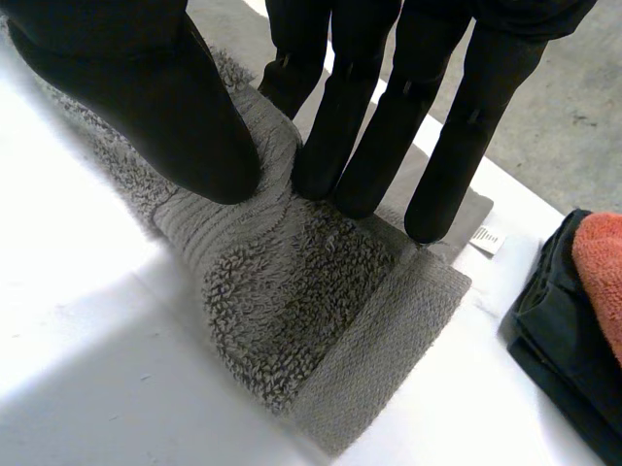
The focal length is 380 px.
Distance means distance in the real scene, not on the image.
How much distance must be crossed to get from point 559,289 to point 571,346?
0.03m

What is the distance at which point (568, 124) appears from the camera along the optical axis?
0.47 meters

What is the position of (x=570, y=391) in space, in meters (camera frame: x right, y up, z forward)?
(0.128, -0.079, 0.185)

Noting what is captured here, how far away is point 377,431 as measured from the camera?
139 millimetres

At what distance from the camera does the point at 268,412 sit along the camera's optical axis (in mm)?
120

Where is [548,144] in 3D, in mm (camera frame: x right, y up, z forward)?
(309, 110, 487)

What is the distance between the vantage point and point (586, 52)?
1.422ft

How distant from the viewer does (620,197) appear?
0.47 m

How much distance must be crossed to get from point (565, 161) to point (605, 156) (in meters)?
0.04

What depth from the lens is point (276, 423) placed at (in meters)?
0.12

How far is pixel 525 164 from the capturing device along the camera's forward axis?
510 mm

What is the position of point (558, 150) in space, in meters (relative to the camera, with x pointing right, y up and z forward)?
(0.319, 0.101, 0.483)

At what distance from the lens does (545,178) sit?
1.648ft

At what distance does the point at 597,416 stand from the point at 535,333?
0.04 m

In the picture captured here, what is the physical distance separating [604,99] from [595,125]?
1.18 inches

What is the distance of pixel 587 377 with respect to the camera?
17.6 cm
